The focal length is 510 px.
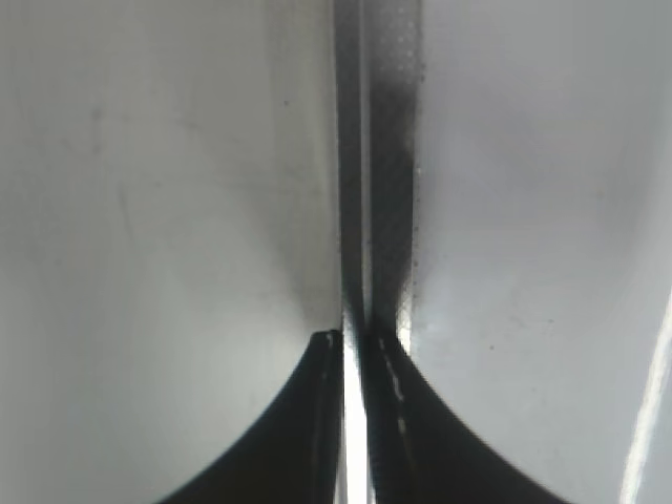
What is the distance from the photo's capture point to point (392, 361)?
0.331ft

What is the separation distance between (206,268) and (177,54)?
0.154 ft

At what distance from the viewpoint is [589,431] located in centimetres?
13.7

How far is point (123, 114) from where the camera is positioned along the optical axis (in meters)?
0.106

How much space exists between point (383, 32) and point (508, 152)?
3.6 cm

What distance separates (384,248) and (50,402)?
97 millimetres

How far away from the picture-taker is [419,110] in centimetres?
10.6

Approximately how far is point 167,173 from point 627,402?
0.126m

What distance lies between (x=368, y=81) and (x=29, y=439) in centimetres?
12.8

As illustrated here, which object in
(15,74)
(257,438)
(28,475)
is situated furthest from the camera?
(28,475)

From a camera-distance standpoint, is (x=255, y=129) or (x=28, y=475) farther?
(x=28, y=475)

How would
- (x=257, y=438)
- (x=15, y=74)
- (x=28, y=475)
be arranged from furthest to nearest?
1. (x=28, y=475)
2. (x=15, y=74)
3. (x=257, y=438)

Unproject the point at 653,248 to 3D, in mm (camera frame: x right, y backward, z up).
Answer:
(72, -118, -3)

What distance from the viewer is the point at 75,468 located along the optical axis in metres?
0.144

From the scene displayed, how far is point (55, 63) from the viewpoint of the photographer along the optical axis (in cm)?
10.2

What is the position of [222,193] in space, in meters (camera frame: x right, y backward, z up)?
(-0.025, -0.114, 0.009)

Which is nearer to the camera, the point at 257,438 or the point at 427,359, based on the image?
the point at 257,438

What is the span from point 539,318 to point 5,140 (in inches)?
4.87

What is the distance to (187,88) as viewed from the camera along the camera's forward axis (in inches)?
4.11

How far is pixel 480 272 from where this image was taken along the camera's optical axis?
119 mm

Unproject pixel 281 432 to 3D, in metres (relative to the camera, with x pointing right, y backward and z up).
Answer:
(-0.008, -0.078, -0.030)

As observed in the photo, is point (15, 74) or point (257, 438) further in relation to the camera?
point (15, 74)

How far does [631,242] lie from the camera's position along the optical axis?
118 mm
